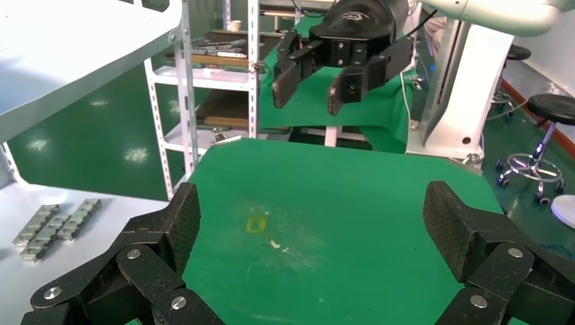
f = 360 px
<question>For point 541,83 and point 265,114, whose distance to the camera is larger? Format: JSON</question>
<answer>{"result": "point 541,83"}</answer>
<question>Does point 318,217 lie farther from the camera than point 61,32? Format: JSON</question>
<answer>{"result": true}</answer>
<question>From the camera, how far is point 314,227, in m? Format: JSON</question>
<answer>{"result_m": 0.60}</answer>
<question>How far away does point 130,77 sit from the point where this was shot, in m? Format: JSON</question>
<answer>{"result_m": 3.34}</answer>
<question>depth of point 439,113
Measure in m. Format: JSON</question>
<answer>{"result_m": 1.97}</answer>
